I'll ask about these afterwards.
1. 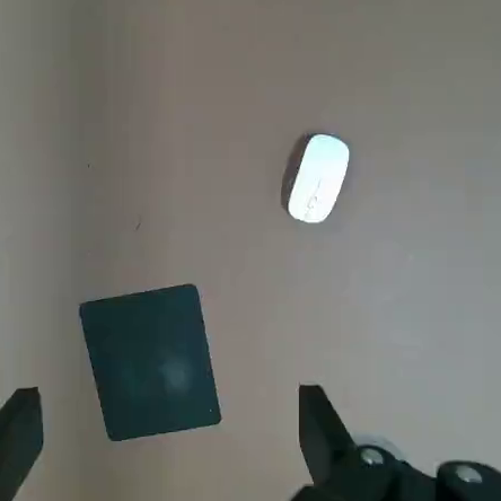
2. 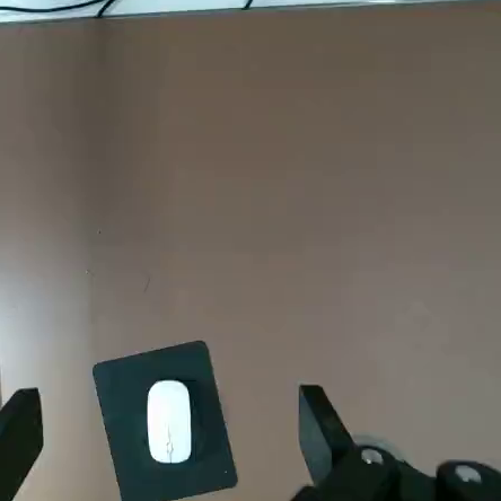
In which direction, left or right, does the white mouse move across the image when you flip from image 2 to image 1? Right
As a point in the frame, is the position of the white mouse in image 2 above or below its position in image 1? Below
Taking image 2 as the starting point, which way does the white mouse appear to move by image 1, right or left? Right
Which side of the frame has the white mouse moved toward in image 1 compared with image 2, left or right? Right
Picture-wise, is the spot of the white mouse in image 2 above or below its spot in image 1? Below
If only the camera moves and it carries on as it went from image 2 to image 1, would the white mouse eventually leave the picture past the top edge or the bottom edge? The top edge
